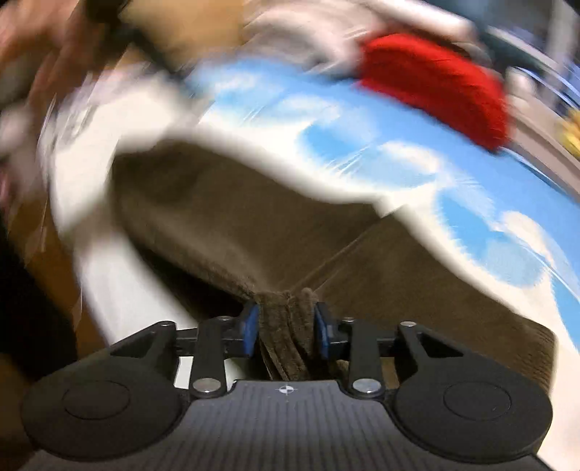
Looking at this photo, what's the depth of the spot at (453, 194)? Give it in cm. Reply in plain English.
The spot at (453, 194) lies at roughly 46.6 cm from the camera.
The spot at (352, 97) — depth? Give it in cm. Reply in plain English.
Along the camera's viewing axis, the spot at (352, 97) is 79.1 cm out.
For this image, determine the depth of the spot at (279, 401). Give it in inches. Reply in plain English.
Measured from the camera, the spot at (279, 401) is 2.1 in away.
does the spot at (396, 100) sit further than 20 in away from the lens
yes
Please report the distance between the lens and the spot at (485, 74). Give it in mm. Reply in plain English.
The spot at (485, 74) appears at a camera distance of 640 mm.
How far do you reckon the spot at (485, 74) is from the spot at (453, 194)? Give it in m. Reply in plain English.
The 3D distance between the spot at (485, 74) and the spot at (453, 194) comes to 0.663 m.
